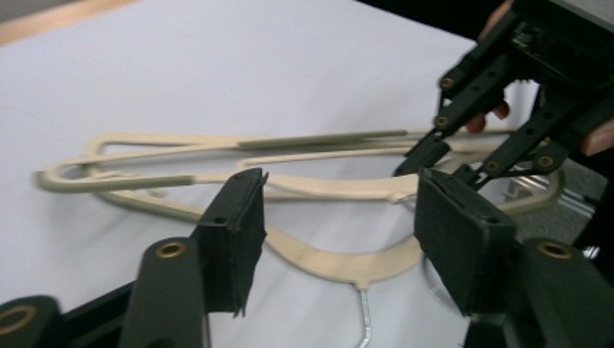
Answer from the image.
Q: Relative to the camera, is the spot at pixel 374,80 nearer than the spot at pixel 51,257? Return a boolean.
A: False
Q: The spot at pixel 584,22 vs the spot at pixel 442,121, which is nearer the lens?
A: The spot at pixel 584,22.
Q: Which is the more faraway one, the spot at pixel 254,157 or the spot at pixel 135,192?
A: The spot at pixel 254,157.
